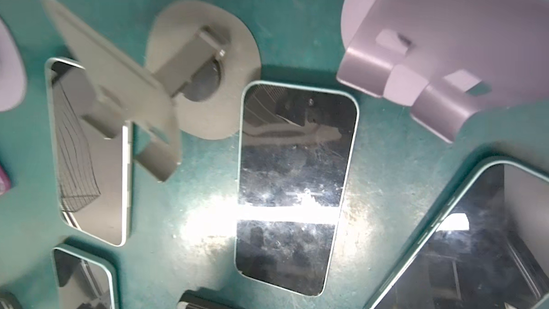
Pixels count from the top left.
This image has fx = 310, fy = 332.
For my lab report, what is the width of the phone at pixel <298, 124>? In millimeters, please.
73
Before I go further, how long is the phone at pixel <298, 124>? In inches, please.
5.9
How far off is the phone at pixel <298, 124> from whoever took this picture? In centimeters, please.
20.2
